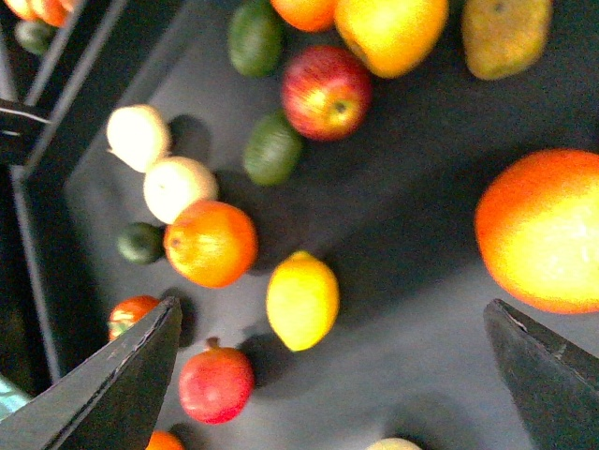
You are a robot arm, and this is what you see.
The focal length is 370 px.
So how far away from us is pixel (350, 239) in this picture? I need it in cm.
36 centimeters

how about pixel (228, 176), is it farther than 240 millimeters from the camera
Yes

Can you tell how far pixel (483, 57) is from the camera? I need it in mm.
270 millimeters

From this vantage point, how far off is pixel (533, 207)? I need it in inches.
8 inches

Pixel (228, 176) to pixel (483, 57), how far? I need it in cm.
30 centimeters

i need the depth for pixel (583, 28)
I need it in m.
0.26 meters

